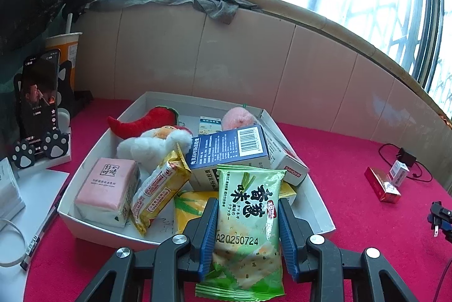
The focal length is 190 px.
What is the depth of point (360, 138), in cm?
55.9
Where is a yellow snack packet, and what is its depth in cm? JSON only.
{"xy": [160, 192], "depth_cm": 14.6}
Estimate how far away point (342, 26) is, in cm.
38.6
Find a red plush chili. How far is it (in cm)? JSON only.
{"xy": [140, 124], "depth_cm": 23.2}
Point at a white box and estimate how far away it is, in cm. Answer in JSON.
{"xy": [314, 201], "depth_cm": 20.2}
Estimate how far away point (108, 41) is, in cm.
28.8
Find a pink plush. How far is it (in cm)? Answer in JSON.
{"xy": [237, 118], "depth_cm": 28.4}
